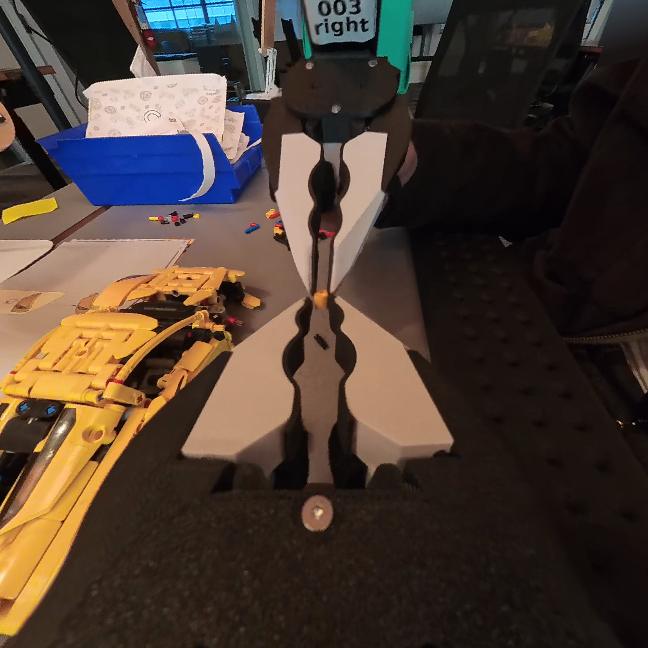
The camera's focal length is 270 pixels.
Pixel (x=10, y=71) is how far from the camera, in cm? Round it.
Roughly 132 cm
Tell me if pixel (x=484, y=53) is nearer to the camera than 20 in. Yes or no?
No
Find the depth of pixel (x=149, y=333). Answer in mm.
Roughly 168 mm
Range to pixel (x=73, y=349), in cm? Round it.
Roughly 16 cm
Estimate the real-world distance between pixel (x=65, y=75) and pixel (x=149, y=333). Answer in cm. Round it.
Roughly 562 cm
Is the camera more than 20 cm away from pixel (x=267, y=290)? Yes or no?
Yes
